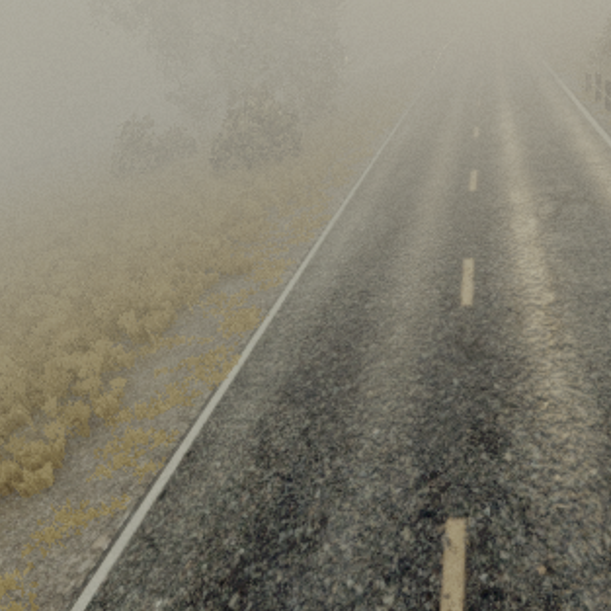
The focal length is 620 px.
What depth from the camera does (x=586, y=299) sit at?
9.96m

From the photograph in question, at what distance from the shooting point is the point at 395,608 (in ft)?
16.6

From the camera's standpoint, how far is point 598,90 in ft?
86.5

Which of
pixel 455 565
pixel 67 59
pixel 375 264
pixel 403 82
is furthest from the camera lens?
pixel 67 59

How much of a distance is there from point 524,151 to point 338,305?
1115 centimetres

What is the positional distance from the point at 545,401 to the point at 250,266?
9225 mm

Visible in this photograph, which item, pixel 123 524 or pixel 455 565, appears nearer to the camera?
pixel 455 565

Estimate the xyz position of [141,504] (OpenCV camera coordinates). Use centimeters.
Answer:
(-202, 246, 727)

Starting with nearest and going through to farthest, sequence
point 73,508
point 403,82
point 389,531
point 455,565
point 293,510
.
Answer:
point 455,565 < point 389,531 < point 293,510 < point 73,508 < point 403,82

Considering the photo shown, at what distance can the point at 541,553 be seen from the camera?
17.7ft

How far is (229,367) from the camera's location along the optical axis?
1016 centimetres

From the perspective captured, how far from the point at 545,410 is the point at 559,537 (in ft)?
6.89

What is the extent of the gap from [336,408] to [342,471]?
141 cm

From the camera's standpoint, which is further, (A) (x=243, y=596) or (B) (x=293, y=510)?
(B) (x=293, y=510)

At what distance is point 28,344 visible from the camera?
1350cm

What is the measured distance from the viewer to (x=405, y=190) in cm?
1890

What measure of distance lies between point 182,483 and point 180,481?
65mm

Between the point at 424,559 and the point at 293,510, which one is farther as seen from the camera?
the point at 293,510

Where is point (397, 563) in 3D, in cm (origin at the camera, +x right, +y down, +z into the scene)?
(84, 238, 553)

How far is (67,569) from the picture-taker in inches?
259
